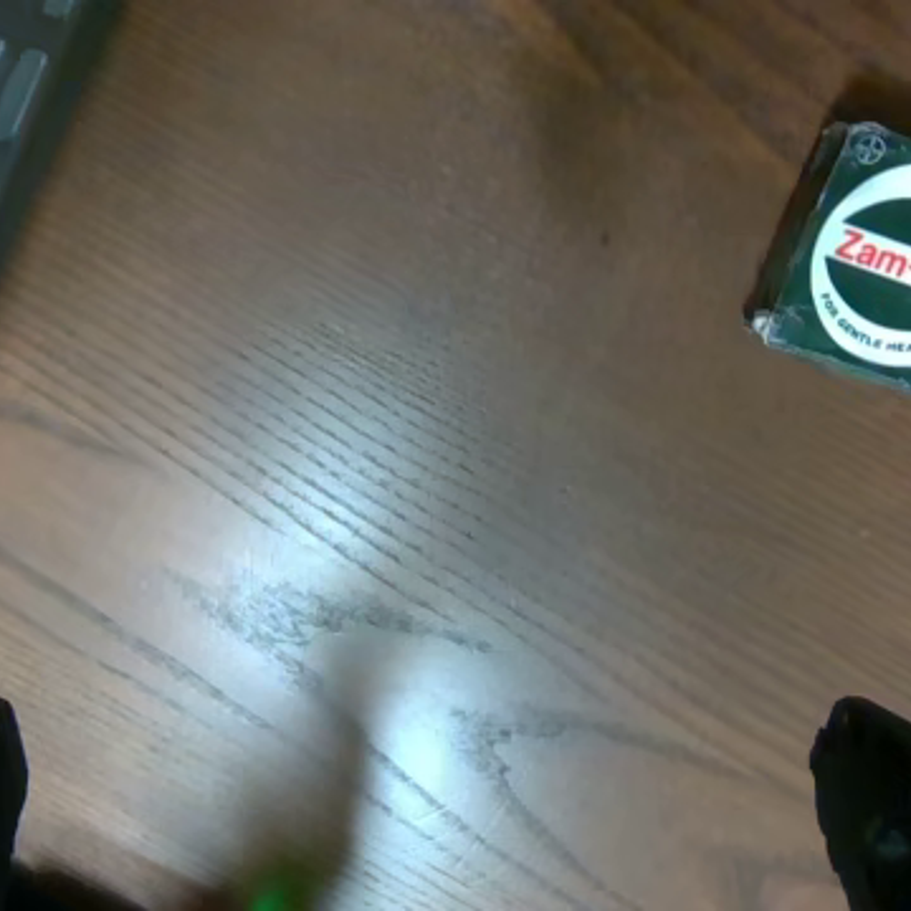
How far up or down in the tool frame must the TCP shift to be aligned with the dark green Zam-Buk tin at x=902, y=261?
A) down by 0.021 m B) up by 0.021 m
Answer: B)
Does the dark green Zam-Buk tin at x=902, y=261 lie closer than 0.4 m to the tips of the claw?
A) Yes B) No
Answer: A)
